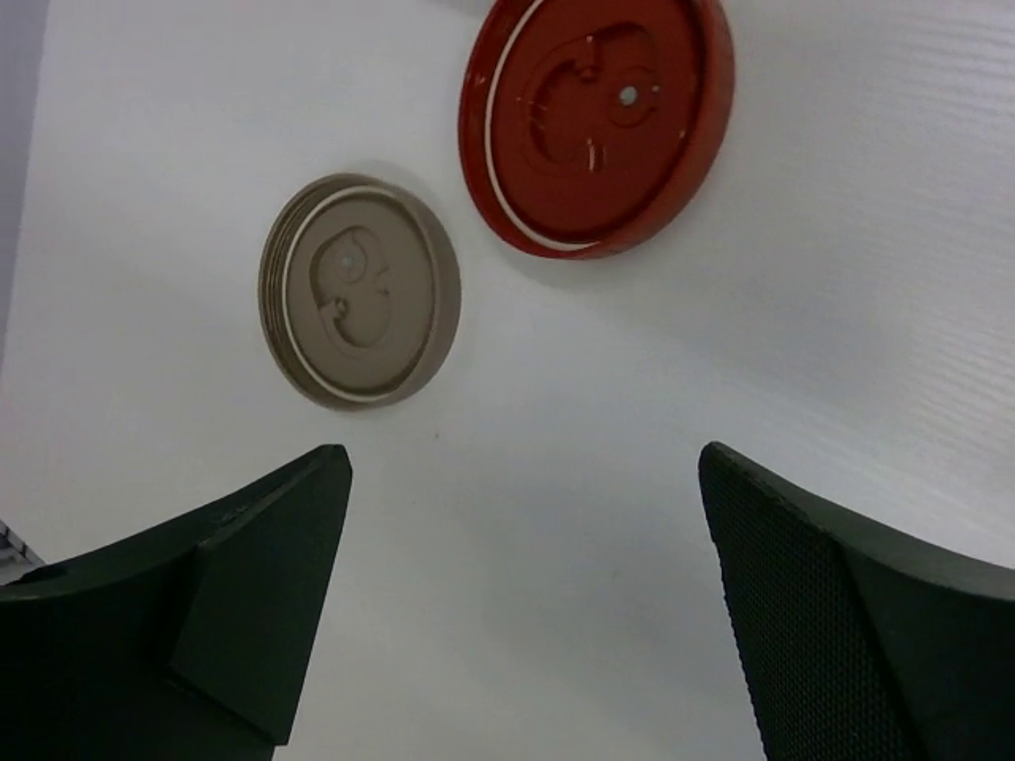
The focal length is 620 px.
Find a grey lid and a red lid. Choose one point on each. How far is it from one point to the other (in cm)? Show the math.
Grey lid: at (360, 286), depth ≈ 31.6 cm
Red lid: at (597, 102), depth ≈ 23.8 cm
Offset in the image plane ≈ 12.5 cm
Depth offset = 31.6 - 23.8 = 7.8 cm
Distance = sqrt(offset in the image plane^2 + depth offset^2) = sqrt(12.5^2 + 7.8^2) = 14.7 cm
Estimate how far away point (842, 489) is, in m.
0.227
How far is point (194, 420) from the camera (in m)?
0.391
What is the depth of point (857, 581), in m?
0.078
